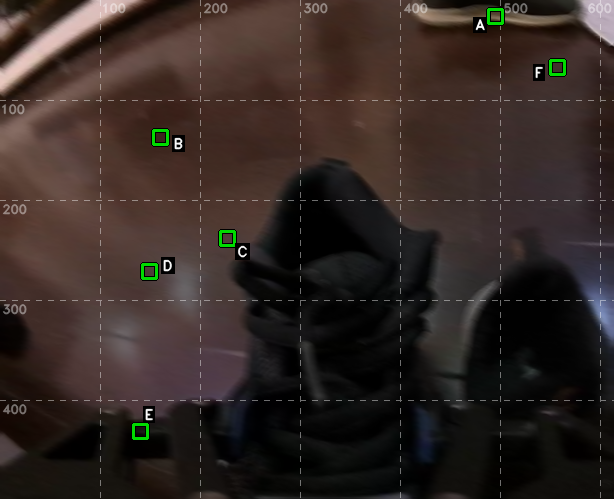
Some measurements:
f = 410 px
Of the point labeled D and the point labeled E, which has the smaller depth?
The point labeled E

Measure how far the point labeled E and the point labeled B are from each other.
64.8 centimetres

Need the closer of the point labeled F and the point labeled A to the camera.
The point labeled F

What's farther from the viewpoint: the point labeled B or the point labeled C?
The point labeled B

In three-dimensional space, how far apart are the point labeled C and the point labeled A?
49.3 centimetres

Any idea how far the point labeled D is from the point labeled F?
56.7 centimetres

